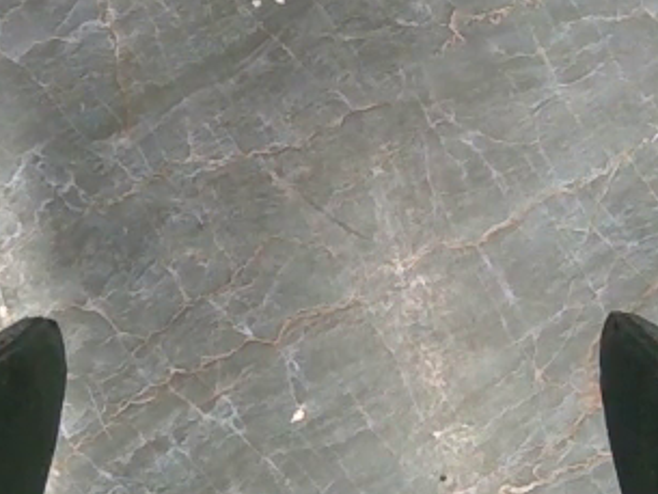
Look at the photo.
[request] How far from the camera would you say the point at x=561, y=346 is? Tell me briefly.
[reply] The depth of the point at x=561, y=346 is 32.5 cm.
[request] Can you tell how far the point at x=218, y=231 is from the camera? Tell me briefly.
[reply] The range from the camera to the point at x=218, y=231 is 29.3 cm.
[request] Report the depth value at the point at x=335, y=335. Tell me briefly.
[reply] The camera is separated from the point at x=335, y=335 by 30.5 cm.
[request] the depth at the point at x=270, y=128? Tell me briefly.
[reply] Measured from the camera, the point at x=270, y=128 is 29.2 cm away.
